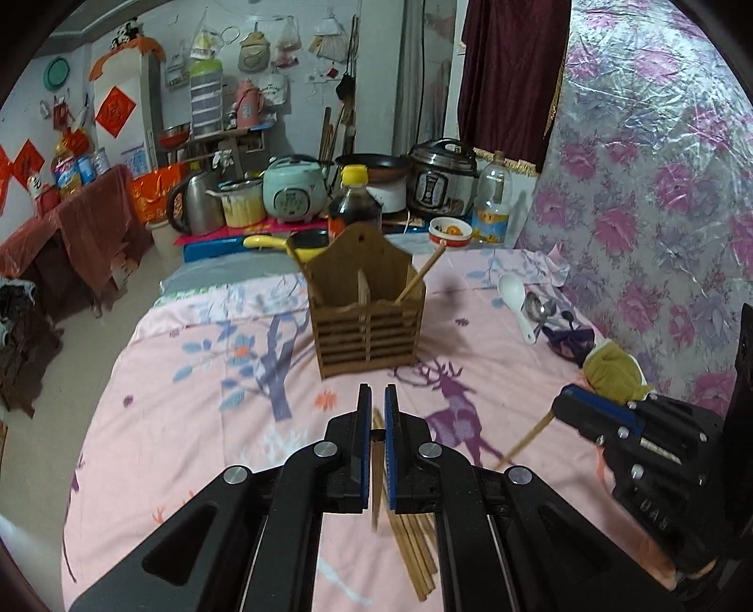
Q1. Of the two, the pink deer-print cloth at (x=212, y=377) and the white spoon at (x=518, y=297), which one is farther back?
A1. white spoon

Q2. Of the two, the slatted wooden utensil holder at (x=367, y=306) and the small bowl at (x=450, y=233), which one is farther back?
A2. small bowl

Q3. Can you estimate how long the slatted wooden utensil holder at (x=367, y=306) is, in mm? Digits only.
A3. 204

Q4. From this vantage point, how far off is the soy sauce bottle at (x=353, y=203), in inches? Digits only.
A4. 14.0

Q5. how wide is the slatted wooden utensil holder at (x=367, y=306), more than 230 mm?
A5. No

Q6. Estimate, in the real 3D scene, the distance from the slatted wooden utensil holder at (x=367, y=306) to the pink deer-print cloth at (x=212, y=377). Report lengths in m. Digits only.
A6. 0.259

